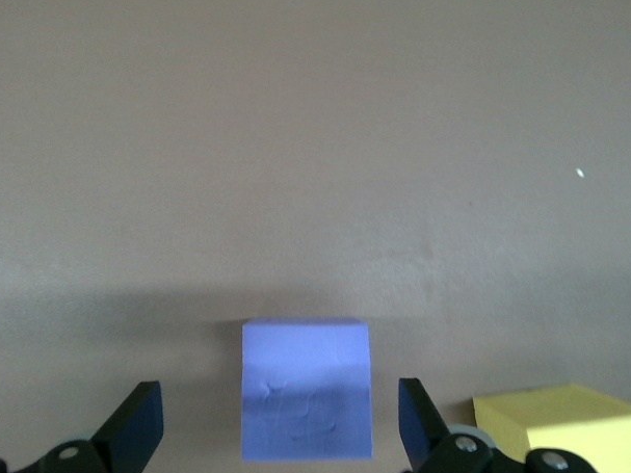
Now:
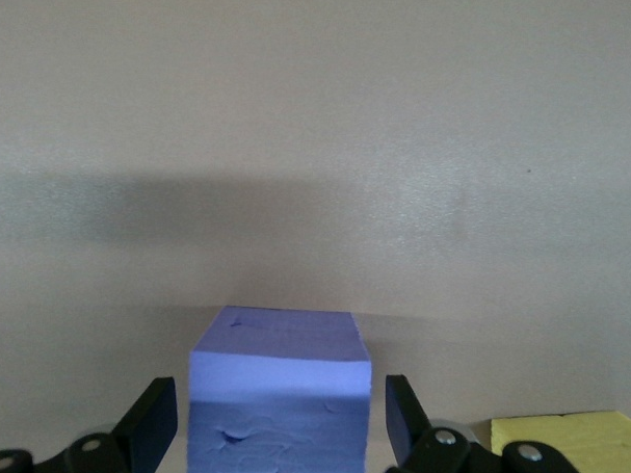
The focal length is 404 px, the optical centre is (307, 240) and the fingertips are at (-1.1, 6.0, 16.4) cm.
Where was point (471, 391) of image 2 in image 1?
[453, 373]
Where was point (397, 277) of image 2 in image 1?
[385, 286]
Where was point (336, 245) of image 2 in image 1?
[335, 266]
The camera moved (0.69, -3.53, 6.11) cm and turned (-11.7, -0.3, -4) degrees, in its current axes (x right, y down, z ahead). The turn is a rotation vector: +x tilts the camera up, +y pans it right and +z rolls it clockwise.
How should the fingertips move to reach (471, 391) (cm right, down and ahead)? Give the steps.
In image 1: (453, 373)
Lens distortion: small
With the camera's turn undone = (453, 373) rotated by (11.7, 0.3, 4) degrees = (442, 296)
Shift in y = 296 − 391 = -95 px
Pixels from centre = 296 − 240 = 56 px
Depth = (focal length × move down − pixels from centre × move ahead) / shift = (404 × (-3.53) − 56 × 6.11) / (-95) = (-1426.12 − 342.16) / (-95) = -1768.28 / (-95) = 18.6 cm
Right of the camera = (x − centre x) × depth / focal length = (471 − 307) × 18.6 / 404 = 7.6 cm
Down from the camera = (y − centre y) × depth / focal length = (391 − 240) × 18.6 / 404 = 7.0 cm
Offset = (right, down, depth) − fingertips = (7.6, 7.0, 18.6) − (-1.1, 6.0, 16.4) = (8.7, 1.0, 2.2) cm
Between the fingers? no
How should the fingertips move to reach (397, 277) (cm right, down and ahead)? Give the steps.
In image 1: (385, 286)
Lens distortion: small
With the camera's turn undone = (385, 286) rotated by (11.7, 0.3, 4) degrees = (386, 209)
Shift in y = 209 − 277 = -68 px
Pixels from centre = 209 − 240 = -31 px
Depth = (focal length × move down − pixels from centre × move ahead) / shift = (404 × (-3.53) − (-31) × 6.11) / (-68) = (-1426.12 − (-189.41)) / (-68) = -1236.71 / (-68) = 18.2 cm
Right of the camera = (x − centre x) × depth / focal length = (397 − 307) × 18.2 / 404 = 4.1 cm
Down from the camera = (y − centre y) × depth / focal length = (277 − 240) × 18.2 / 404 = 1.7 cm
Offset = (right, down, depth) − fingertips = (4.1, 1.7, 18.2) − (-1.1, 6.0, 16.4) = (5.2, -4.3, 1.8) cm
Between the fingers? no
